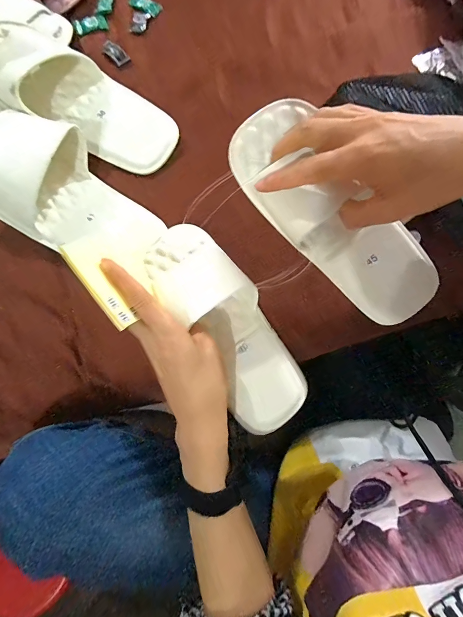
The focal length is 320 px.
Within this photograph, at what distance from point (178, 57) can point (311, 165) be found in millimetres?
339

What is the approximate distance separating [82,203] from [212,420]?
27.8 centimetres

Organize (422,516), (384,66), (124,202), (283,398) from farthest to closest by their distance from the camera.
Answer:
(384,66) → (124,202) → (283,398) → (422,516)

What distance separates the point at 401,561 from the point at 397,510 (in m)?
0.038

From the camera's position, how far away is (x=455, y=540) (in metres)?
0.232

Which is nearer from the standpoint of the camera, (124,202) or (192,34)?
(124,202)

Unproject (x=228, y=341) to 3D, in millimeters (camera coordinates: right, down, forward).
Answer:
(-3, 34, 338)

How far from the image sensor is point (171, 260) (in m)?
0.345

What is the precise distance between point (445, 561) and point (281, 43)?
0.598 metres

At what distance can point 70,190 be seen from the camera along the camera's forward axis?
0.369 m

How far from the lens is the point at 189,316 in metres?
0.301

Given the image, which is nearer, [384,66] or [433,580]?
[433,580]

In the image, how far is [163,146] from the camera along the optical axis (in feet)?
1.280

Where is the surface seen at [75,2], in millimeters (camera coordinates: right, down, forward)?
(-218, -426, 447)

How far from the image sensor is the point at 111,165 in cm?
38.9

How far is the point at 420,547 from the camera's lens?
0.238 meters

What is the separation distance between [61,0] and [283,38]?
0.312 metres

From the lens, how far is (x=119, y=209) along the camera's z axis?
1.217 feet

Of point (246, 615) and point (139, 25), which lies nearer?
point (246, 615)

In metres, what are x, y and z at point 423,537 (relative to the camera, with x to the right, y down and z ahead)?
(0.142, 0.170, 0.242)

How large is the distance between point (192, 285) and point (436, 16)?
1.706ft

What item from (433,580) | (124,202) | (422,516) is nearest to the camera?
(433,580)

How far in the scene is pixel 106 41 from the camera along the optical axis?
0.439m
